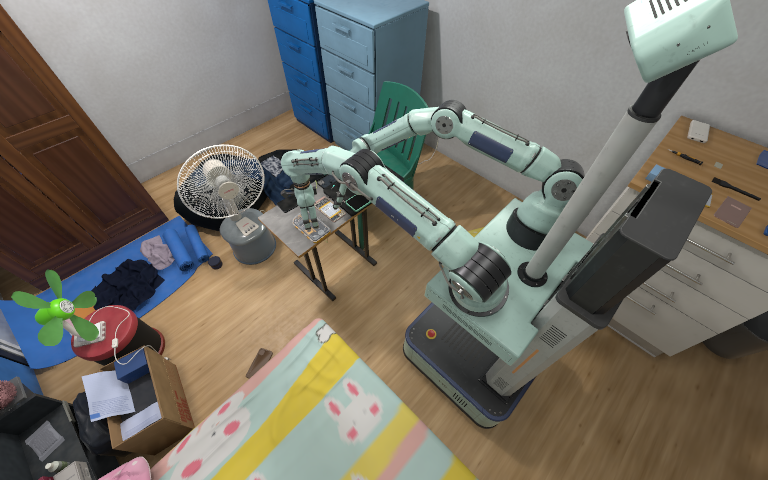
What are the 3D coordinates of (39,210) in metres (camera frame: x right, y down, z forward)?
(-1.775, -0.152, 1.732)

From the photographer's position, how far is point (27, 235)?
1.749m

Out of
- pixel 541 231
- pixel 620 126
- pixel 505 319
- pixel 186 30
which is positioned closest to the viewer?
pixel 620 126

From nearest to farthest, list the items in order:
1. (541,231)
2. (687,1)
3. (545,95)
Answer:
(687,1)
(541,231)
(545,95)

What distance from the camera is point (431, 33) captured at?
2.164m

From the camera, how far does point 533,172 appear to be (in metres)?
1.005

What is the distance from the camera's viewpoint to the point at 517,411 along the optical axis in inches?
62.79

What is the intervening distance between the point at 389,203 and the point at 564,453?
1.458 metres

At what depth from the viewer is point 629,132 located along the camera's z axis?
0.607m

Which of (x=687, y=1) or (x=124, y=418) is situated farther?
(x=124, y=418)

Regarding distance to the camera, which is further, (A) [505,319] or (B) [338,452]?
(B) [338,452]

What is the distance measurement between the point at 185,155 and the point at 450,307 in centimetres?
253.5

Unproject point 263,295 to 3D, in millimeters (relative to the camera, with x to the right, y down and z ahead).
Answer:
(-700, 322, 1953)

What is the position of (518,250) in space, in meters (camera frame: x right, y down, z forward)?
(0.438, 0.034, 1.095)

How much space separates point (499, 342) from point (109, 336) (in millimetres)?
1651

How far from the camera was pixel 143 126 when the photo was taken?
2.304 m

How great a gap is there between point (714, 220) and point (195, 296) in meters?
2.386

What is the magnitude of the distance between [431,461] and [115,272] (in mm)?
2058

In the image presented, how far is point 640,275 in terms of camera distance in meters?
0.647

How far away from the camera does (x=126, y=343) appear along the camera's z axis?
1510 mm

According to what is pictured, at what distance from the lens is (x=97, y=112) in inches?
81.81

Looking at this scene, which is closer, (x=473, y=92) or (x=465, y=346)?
(x=465, y=346)

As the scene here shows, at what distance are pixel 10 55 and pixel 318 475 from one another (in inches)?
80.91
